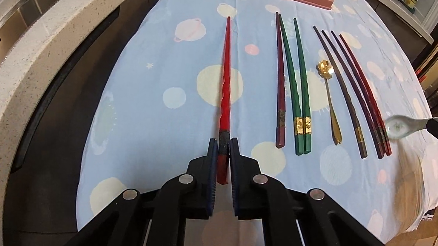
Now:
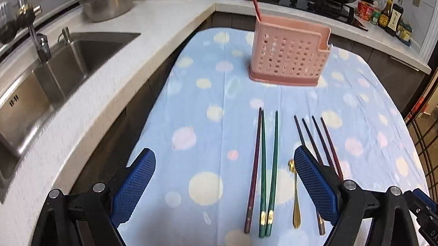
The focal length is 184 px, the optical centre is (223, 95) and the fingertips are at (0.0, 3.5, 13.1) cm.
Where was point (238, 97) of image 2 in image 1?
[252, 1]
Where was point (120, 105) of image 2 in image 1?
[113, 2]
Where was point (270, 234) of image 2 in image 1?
[310, 148]
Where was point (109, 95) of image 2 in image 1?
out of view
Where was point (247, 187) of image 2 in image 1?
[274, 85]
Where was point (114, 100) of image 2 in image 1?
out of view
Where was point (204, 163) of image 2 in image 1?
[217, 55]
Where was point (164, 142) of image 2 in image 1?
[165, 35]
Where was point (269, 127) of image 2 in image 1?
[289, 30]
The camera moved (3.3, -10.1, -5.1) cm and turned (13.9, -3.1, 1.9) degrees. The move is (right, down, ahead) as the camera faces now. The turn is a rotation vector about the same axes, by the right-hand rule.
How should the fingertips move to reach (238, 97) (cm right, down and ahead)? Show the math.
Same point in image 1: (252, 1)
Lens distortion: too large to triangulate
Depth ≈ 38.3 cm
Right of the camera = (x - centre x) × depth / focal length = (238 - 223) × 38.3 / 184 = 3.1 cm
Down from the camera = (y - centre y) × depth / focal length = (97 - 95) × 38.3 / 184 = 0.4 cm
Offset = (right, down, depth) - fingertips = (3.1, 0.4, 38.3) - (0.0, 3.5, 13.1) = (3.1, -3.1, 25.2) cm
If I closed now, would that point be between the fingertips? no
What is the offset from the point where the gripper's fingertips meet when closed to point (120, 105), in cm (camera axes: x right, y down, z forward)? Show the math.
Same point in image 1: (113, 2)
Lens distortion: too large to triangulate
Depth ≈ 30.9 cm
Right of the camera ≈ -19.4 cm
Down from the camera ≈ 1.9 cm
Offset = (right, down, depth) - fingertips = (-19.4, 1.9, 30.9) - (0.0, 3.5, 13.1) = (-19.4, -1.6, 17.8) cm
If I closed now, would that point be between the fingertips? no
